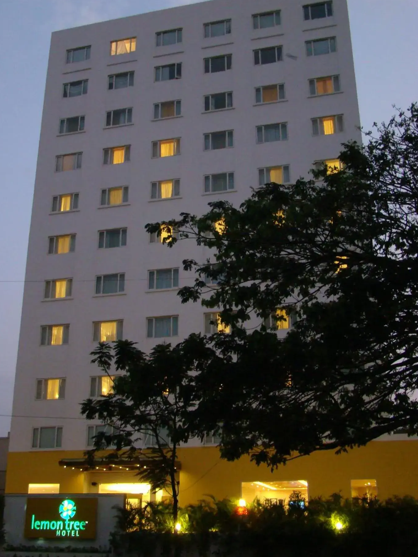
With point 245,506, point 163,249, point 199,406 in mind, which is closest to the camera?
point 199,406

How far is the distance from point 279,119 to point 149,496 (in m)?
19.6

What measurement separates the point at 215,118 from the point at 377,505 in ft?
69.3

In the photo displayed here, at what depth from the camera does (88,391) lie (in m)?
31.1

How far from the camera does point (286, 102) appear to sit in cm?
3423

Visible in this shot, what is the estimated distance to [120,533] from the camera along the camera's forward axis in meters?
22.2

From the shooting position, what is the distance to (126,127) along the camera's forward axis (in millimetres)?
35903

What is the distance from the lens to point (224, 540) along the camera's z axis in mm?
21496

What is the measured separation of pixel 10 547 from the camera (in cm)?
2281

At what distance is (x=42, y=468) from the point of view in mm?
30164

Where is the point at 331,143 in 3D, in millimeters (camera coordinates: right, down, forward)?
(6082, -6757, 32653)

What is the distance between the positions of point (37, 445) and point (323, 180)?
71.2 feet

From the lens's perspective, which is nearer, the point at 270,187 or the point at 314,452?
the point at 270,187

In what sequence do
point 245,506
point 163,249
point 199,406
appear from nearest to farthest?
point 199,406
point 245,506
point 163,249

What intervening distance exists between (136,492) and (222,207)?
1937 cm

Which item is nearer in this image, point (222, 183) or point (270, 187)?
point (270, 187)

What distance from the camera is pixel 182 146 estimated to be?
34601mm

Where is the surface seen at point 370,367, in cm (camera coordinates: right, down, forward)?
(338, 187, 1383)

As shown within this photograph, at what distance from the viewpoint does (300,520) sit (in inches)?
836

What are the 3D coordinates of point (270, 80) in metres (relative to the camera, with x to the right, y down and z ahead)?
(3.32, -10.63, 34.97)

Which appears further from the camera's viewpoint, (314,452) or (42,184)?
(42,184)

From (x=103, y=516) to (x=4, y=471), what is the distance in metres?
35.2

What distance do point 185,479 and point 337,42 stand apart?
23.5 m
